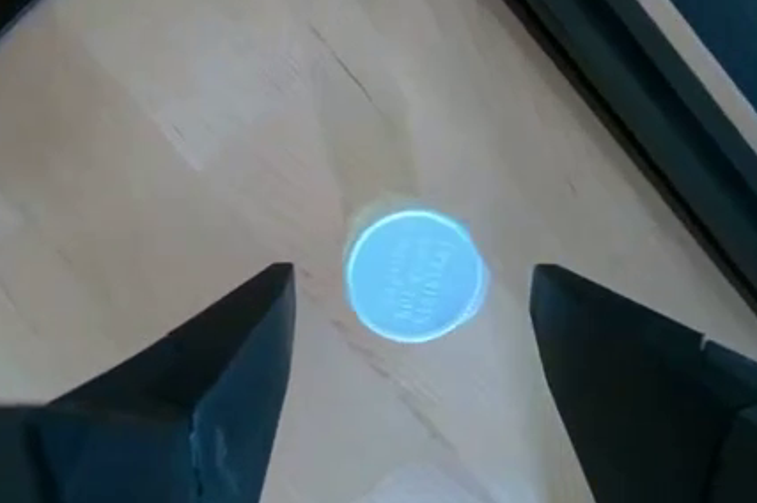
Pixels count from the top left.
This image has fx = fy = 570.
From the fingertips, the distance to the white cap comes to 0.5 cm.
